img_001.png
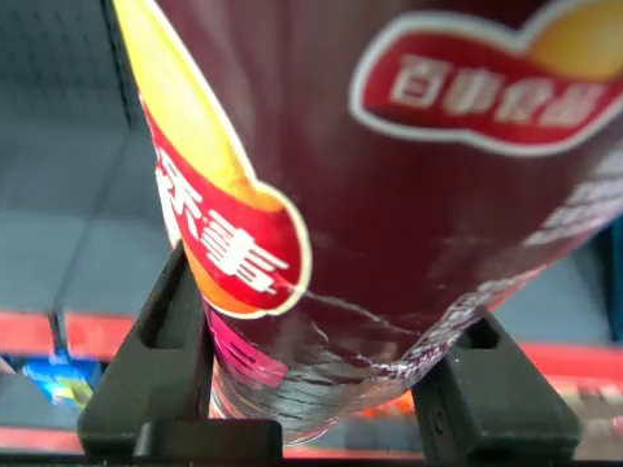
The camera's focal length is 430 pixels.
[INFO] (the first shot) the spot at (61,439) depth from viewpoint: 26 inches
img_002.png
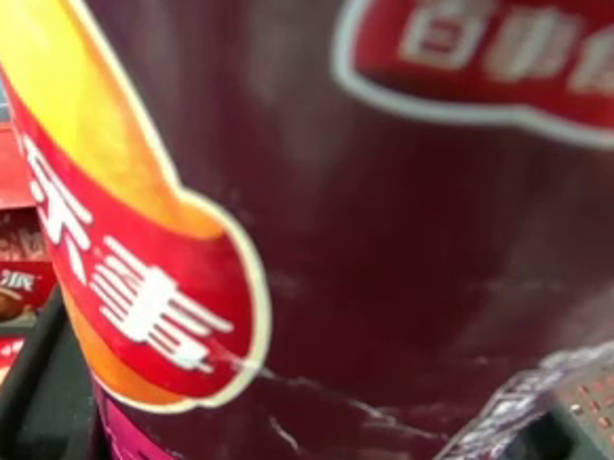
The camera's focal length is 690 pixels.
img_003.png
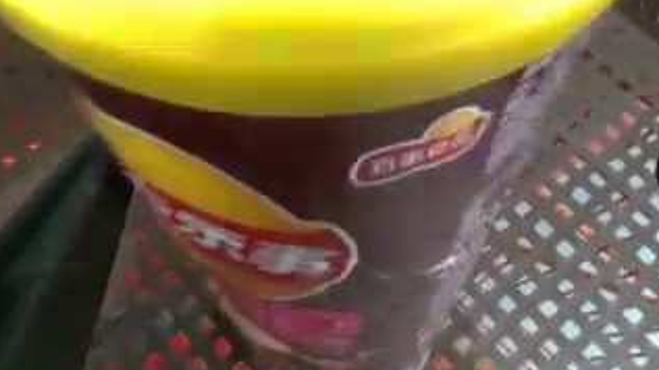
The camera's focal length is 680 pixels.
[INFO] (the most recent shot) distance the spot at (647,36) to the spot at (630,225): 4 inches
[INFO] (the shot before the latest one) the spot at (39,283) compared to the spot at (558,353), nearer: the spot at (558,353)
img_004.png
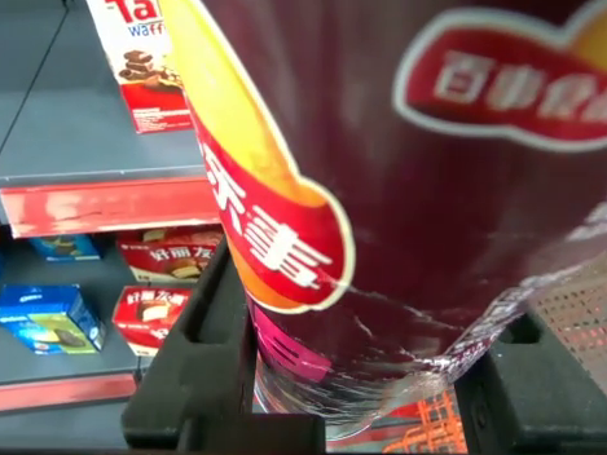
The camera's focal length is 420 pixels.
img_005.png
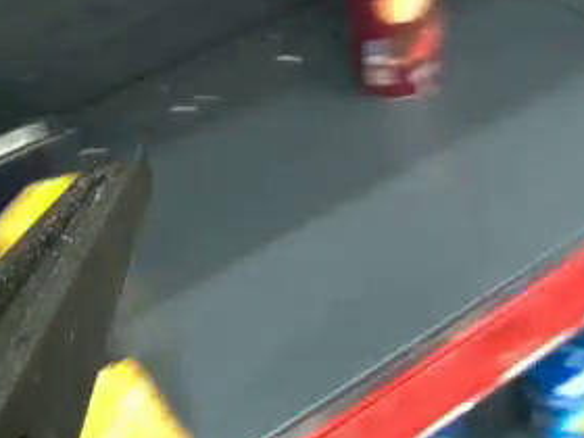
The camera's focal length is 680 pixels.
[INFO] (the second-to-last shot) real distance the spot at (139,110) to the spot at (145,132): 1 inch
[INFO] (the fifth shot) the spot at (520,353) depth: 15 inches
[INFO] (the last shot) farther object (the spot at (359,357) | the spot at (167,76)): the spot at (167,76)
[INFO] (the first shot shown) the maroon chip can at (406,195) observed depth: 2 inches
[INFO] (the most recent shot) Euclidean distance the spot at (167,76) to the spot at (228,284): 7 inches
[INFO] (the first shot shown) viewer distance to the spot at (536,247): 2 inches
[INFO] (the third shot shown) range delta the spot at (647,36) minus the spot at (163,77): 9 inches
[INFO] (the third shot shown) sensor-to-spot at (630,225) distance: 10 inches
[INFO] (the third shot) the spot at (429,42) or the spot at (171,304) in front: the spot at (429,42)
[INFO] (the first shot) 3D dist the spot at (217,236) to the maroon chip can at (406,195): 1 inch
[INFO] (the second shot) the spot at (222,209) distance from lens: 2 inches
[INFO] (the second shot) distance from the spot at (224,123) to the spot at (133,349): 1 inch
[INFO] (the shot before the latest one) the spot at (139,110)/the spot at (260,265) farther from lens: the spot at (139,110)
